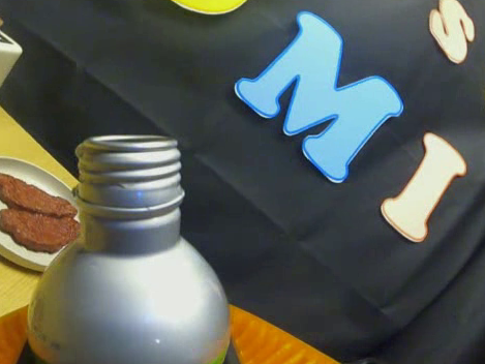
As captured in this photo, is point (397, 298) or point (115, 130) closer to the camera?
point (115, 130)

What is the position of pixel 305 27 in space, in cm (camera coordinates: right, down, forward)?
(16.1, -37.1, 66.0)

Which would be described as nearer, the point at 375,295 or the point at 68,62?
the point at 68,62

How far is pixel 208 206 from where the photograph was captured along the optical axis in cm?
70.4

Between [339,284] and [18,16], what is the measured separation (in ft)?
3.442

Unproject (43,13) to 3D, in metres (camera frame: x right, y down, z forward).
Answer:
(-0.408, -0.435, 0.564)

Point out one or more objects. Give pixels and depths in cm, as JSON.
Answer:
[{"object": "silver bottle", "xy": [128, 303], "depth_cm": 7.9}]

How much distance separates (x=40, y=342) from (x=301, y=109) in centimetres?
68.3

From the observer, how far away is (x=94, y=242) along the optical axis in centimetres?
8.4

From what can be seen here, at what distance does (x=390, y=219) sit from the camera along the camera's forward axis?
0.777m

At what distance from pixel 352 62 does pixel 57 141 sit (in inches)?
26.70

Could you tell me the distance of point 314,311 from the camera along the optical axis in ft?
2.599

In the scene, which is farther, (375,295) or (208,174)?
(375,295)

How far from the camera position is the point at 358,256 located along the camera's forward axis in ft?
2.553

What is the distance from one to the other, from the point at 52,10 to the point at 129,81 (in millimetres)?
271

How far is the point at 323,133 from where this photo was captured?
2.331 feet

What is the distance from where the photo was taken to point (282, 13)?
2.129ft

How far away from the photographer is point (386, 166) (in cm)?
75.2
